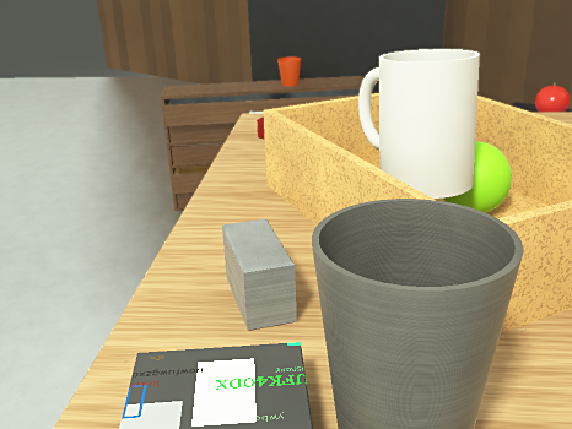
Query: The block seen at [259, 273] and the spot at pixel [96, 253]: which is further from the camera? Tell me briefly.
Result: The spot at pixel [96, 253] is farther.
Query: I need the actual distance from the block seen at [259, 273] to the spot at pixel [96, 253], not the on-screen one. (Unit: mm) Tell me briefly.
Result: roughly 2085 mm
Query: What is the distance between the camera and the cup seen at [410, 335]? (Unit: mm) Tell me briefly.
Result: It's 236 mm away.
Query: For the mug seen at [425, 118] and the box seen at [216, 421], how much farther from the camera is the first? (Unit: mm) Tell me briefly.
Result: It's 158 mm farther away.
Query: Taking the spot at pixel [495, 332] as the reference, how far behind it is the spot at pixel [220, 135] in depth? (Unit: mm) Tell me briefly.
Result: Depth difference is 2317 mm.
